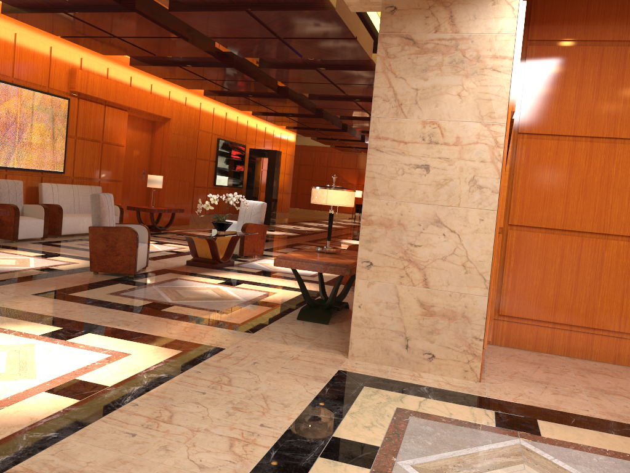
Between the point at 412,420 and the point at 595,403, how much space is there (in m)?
1.42

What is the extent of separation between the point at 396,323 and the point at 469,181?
1.13 m

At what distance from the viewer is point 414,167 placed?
390 centimetres

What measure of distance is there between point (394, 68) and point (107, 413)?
2.87 m

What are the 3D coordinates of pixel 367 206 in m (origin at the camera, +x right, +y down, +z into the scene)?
(0.39, -0.06, 4.00)

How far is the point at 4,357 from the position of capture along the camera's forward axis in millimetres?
3436

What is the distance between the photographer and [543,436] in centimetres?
298

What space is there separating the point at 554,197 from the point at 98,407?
384cm

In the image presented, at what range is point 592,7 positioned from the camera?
4564 millimetres

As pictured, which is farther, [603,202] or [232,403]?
[603,202]

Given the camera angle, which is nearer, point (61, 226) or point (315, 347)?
point (315, 347)

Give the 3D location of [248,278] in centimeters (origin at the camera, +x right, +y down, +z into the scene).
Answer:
(-88, 84, 725)

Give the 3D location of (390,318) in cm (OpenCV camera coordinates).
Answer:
(55, 75, 396)

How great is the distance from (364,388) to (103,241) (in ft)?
13.6

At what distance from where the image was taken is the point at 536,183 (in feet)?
15.4

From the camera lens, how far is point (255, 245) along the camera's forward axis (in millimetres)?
9352

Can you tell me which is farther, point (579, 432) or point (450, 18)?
point (450, 18)

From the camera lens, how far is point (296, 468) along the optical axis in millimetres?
2392

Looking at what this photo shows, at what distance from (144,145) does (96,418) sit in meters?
11.7

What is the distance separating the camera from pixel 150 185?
12.2 metres

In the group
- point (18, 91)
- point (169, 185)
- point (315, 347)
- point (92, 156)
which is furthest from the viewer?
point (169, 185)

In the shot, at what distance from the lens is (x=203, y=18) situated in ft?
22.8

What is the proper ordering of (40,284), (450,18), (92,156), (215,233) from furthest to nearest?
1. (92,156)
2. (215,233)
3. (40,284)
4. (450,18)
